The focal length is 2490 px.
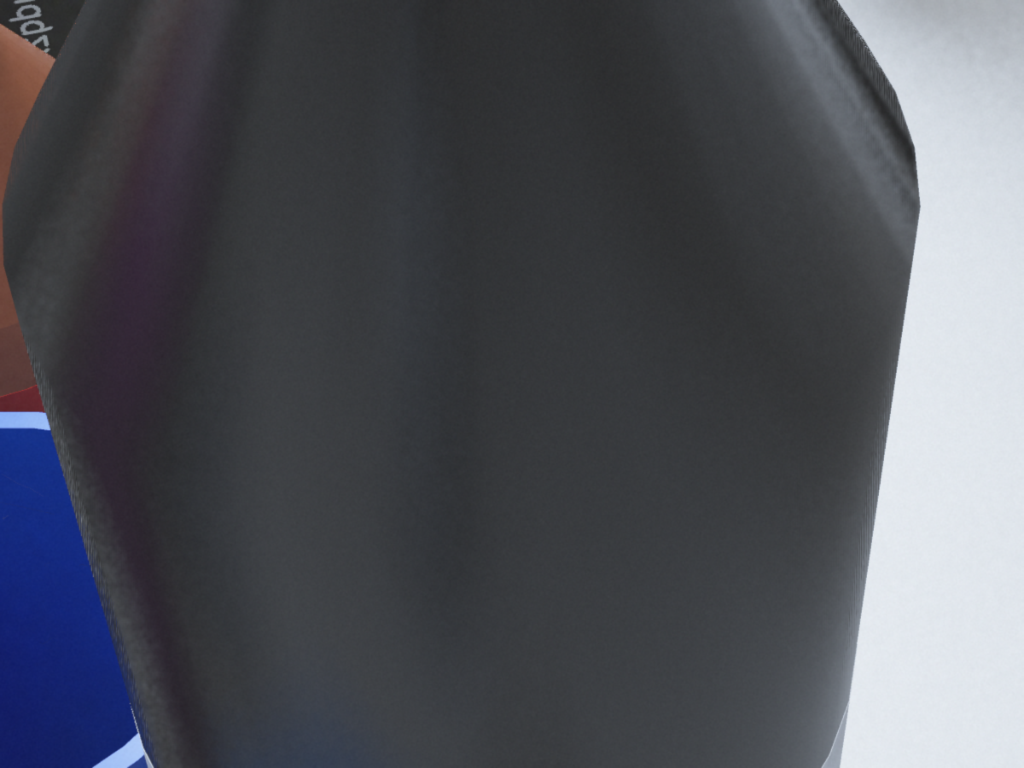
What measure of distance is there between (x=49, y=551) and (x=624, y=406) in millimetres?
204

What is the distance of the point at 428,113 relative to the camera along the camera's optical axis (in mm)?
196

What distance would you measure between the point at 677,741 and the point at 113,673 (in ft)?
0.619

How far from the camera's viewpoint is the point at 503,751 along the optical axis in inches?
9.39

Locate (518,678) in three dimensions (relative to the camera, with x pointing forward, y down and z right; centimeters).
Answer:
(22.9, 2.7, 0.1)

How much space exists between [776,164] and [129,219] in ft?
0.182

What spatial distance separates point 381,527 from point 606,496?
1.9 centimetres

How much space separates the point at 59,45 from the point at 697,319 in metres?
0.293

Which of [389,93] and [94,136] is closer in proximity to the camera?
[389,93]

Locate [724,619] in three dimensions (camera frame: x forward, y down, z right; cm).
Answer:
(23.3, 2.2, 2.0)

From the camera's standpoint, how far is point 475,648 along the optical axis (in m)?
0.224

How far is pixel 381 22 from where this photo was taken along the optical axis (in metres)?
0.194

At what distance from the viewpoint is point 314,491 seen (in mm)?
211

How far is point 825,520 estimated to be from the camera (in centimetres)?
23.7

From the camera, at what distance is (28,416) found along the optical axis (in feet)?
1.228

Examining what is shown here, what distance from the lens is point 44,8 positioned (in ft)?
1.538

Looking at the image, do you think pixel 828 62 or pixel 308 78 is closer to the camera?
pixel 308 78

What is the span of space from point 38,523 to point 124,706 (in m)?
0.047

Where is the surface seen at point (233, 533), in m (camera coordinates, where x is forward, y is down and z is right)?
(0.217, 0.013, -0.024)

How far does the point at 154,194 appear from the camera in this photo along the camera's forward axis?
210 millimetres
